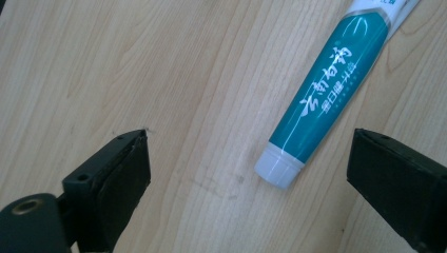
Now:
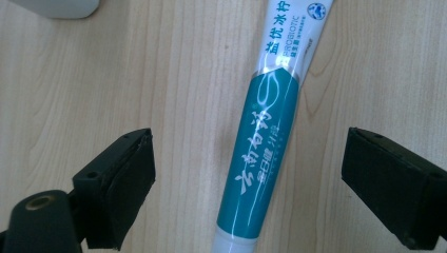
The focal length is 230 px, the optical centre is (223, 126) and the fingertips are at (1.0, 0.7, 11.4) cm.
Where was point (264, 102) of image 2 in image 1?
[348, 40]
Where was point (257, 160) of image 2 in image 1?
[326, 90]
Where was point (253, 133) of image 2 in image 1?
[329, 65]
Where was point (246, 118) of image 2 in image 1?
[325, 52]
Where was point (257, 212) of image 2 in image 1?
[311, 138]
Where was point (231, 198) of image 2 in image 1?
[291, 118]
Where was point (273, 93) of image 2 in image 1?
[360, 33]
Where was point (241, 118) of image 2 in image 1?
[321, 52]
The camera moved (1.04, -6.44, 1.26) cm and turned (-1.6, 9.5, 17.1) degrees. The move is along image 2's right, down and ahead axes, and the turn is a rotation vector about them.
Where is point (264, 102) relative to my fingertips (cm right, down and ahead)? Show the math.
Same point in image 1: (348, 40)
Lens distortion: small
With the camera's turn undone = (348, 40) rotated by (1.6, -9.5, -17.1) degrees = (275, 12)
Disparity in y = 12 - 102 = -90 px
Pixels from centre = 12 - 126 = -114 px
Depth = (focal length * move down - pixels from centre * move ahead) / disparity = (230 * (-6.44) - (-114) * 1.26) / (-90) = (-1481.2 - (-143.64)) / (-90) = -1337.56 / (-90) = 14.9 cm
Right of the camera = (x - centre x) * depth / focal length = (264 - 223) * 14.9 / 230 = 2.7 cm
Down from the camera = (y - centre y) * depth / focal length = (102 - 126) * 14.9 / 230 = -1.6 cm
From the fingertips = (right, down, depth) - fingertips = (2.7, -1.6, 14.9) - (1.0, 0.7, 11.4) = (1.7, -2.3, 3.5) cm
If I closed now, would that point be between the fingertips? no
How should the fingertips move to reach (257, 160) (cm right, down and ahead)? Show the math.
Same point in image 1: (326, 90)
Lens distortion: small
With the camera's turn undone = (326, 90) rotated by (1.6, -9.5, -17.1) degrees = (269, 64)
Disparity in y = 64 - 160 = -96 px
Pixels from centre = 64 - 126 = -62 px
Depth = (focal length * move down - pixels from centre * move ahead) / disparity = (230 * (-6.44) - (-62) * 1.26) / (-96) = (-1481.2 - (-78.12)) / (-96) = -1403.08 / (-96) = 14.6 cm
Right of the camera = (x - centre x) * depth / focal length = (257 - 223) * 14.6 / 230 = 2.2 cm
Down from the camera = (y - centre y) * depth / focal length = (160 - 126) * 14.6 / 230 = 2.2 cm
From the fingertips = (right, down, depth) - fingertips = (2.2, 2.2, 14.6) - (1.0, 0.7, 11.4) = (1.2, 1.5, 3.2) cm
If I closed now, would that point be between the fingertips? no
